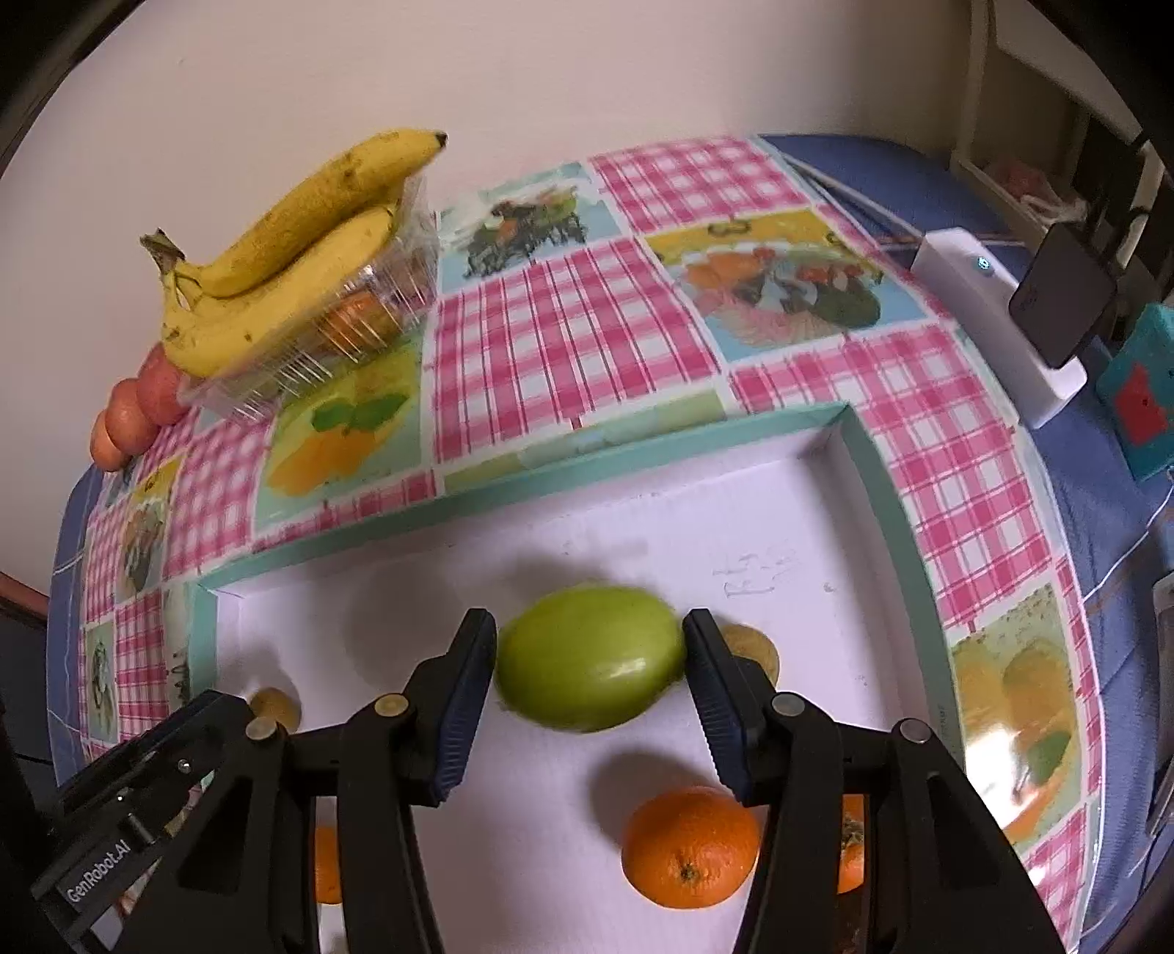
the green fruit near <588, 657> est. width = 46 millimeters
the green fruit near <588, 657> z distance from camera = 98 millimeters
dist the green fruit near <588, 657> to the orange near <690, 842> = 57 millimeters
